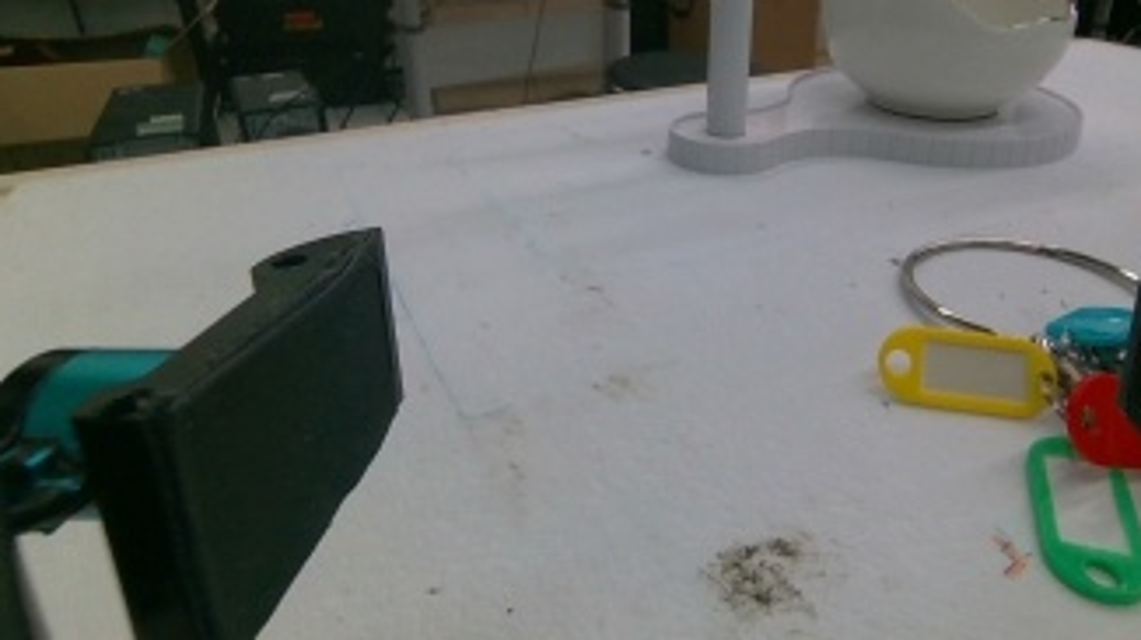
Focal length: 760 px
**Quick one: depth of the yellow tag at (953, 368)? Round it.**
About 9 inches

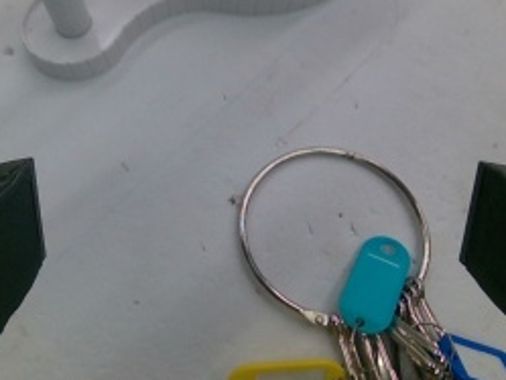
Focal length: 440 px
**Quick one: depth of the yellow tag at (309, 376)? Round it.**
About 7 inches

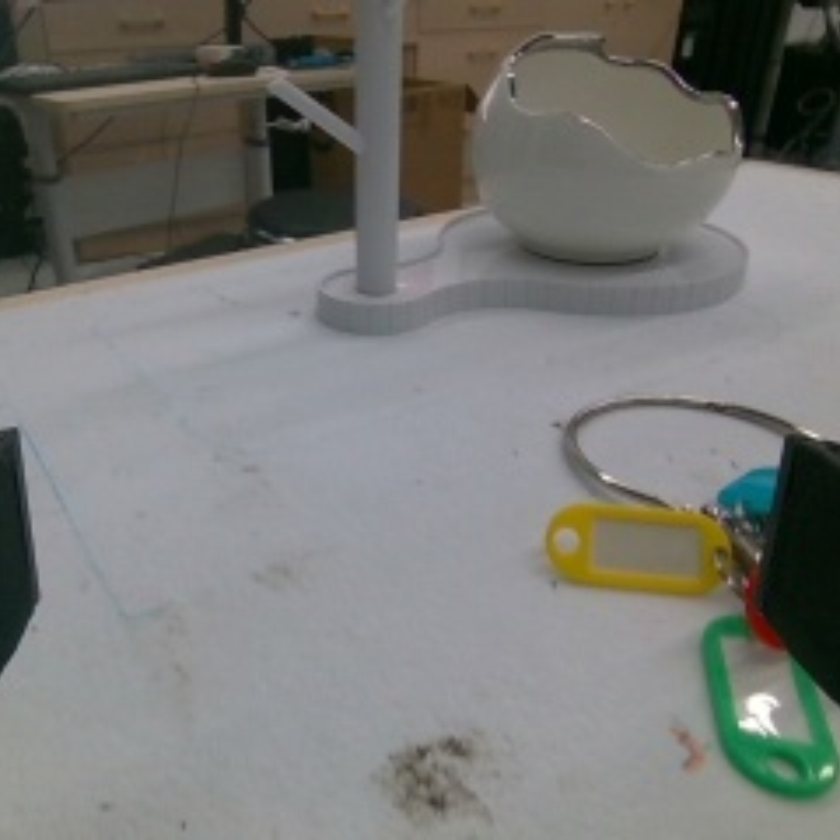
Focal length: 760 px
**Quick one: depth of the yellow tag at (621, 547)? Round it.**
About 8 inches

